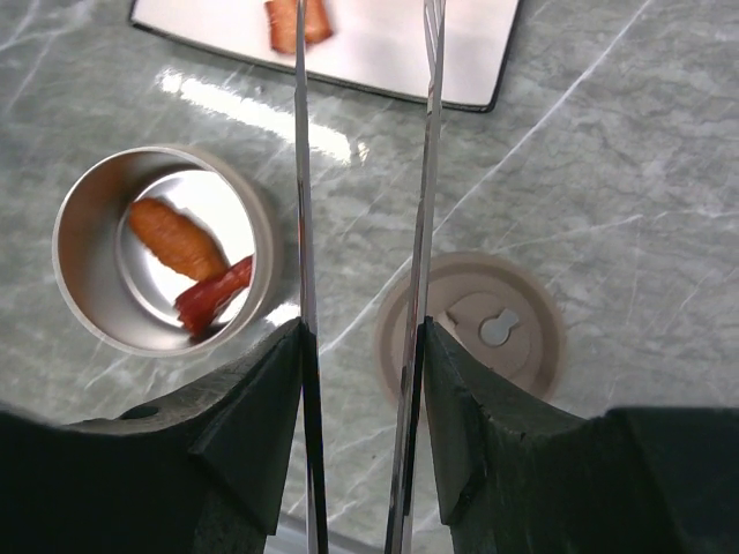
gripper to the brown lid: go left or go right? -> right
Fingertips to the food at (180, 245): how far? No need to be exact. Don't use digits. -> seventeen centimetres
How far past the fingertips, in the pointing direction, is the brown lid? No need to be exact. Don't use digits. -> eight centimetres
